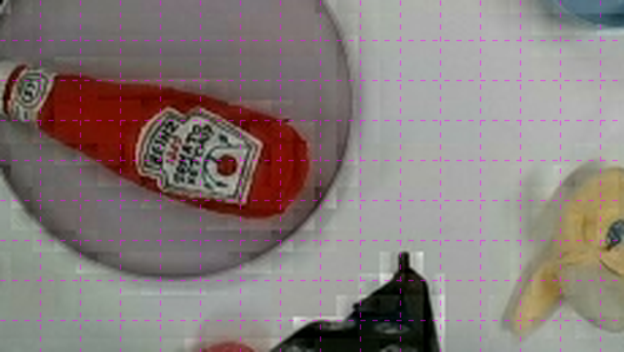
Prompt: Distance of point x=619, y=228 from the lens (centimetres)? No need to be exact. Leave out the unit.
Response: 56

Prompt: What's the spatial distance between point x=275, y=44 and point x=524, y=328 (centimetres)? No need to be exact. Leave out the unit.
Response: 26

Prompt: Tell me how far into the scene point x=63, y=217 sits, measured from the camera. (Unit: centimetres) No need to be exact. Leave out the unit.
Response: 58

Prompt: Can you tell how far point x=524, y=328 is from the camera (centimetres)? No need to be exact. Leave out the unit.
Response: 58

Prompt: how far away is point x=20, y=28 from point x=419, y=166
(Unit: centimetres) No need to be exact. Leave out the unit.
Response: 29

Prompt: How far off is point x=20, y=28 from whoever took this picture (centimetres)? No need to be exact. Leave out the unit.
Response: 58

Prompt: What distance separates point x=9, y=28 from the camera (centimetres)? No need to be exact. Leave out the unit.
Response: 58

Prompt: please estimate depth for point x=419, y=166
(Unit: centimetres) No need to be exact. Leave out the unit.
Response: 59

